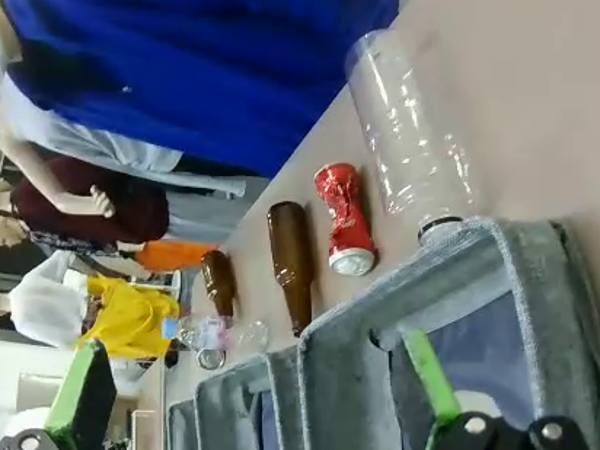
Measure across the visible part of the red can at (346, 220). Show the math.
Real size ≈ 13.0 cm
Endpoints: (337, 163), (356, 275)
Apparent size = √((356 - 337)² + (275 - 163)²) = 114 px
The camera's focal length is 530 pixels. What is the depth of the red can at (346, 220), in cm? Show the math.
Distance from the camera = focal length × real size / apparent size = 530 × 13.0 / 114 = 60.4 cm
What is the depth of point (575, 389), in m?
0.25
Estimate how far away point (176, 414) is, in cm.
109.0
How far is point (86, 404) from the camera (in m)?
0.12
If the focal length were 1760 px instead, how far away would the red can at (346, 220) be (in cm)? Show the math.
Distance from the camera = focal length × real size / apparent size = 1760 × 13.0 / 114 = 200.7 cm
